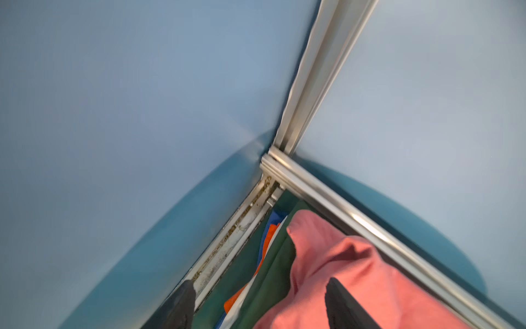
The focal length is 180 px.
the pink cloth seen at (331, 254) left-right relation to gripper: right
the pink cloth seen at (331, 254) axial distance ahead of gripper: 7.0cm
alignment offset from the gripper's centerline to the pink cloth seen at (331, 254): right by 7.4cm, down by 6.8cm
